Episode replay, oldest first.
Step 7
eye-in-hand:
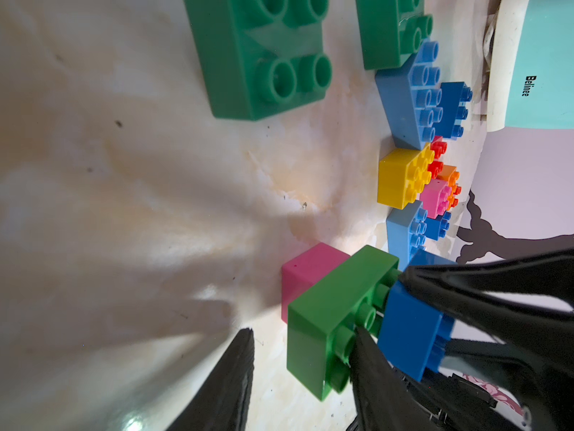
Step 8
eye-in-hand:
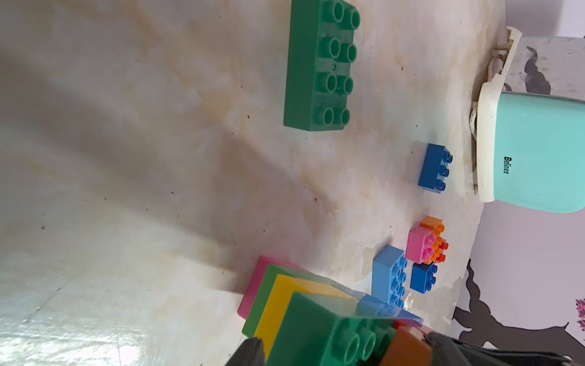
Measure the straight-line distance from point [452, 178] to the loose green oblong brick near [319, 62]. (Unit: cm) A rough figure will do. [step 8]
38 cm

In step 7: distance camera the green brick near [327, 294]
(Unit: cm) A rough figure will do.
9 cm

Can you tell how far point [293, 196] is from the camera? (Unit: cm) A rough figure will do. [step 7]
11 cm

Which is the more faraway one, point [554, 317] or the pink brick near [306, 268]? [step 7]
the pink brick near [306, 268]

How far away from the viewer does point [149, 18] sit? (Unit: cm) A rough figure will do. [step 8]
12 cm

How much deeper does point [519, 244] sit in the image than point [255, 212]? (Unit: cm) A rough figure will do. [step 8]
55 cm

